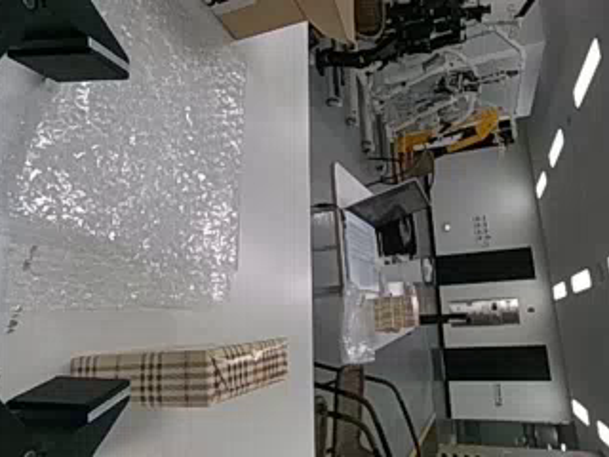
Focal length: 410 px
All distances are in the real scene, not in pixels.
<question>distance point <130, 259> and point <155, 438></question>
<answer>148mm.</answer>
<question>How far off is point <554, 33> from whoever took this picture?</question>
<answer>6312mm.</answer>
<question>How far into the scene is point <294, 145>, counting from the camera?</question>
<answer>687mm.</answer>
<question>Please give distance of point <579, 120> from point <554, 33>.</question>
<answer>1631mm.</answer>
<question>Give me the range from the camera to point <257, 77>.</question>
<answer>604mm.</answer>
